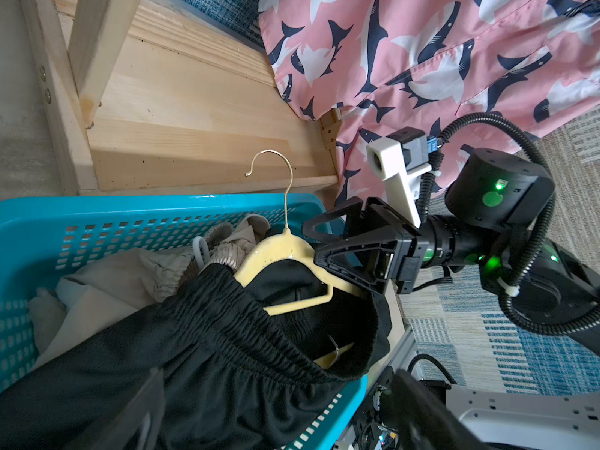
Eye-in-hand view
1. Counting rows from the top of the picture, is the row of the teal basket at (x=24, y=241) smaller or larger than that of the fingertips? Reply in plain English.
The row number is smaller for the teal basket at (x=24, y=241).
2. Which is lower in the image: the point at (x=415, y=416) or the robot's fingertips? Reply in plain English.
The point at (x=415, y=416) is lower in the image.
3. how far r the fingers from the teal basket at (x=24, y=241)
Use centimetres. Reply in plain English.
It's 16.4 centimeters.
